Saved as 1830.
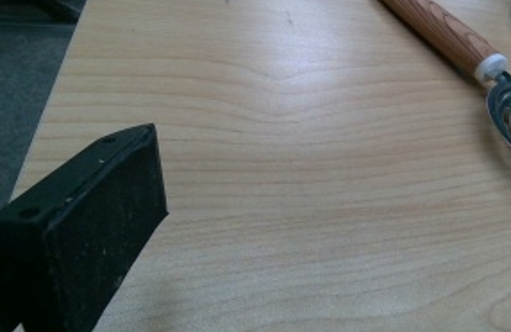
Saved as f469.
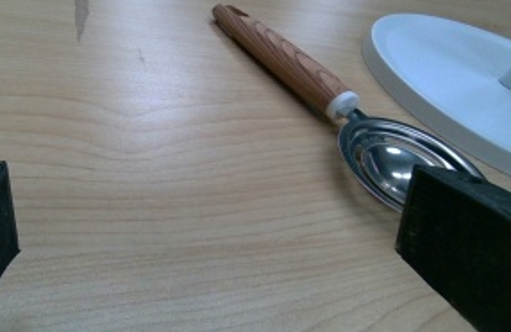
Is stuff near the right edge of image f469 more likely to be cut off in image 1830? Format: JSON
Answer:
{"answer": "yes"}
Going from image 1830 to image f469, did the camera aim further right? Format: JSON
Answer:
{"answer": "yes"}
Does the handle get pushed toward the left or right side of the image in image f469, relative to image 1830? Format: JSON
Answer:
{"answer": "left"}
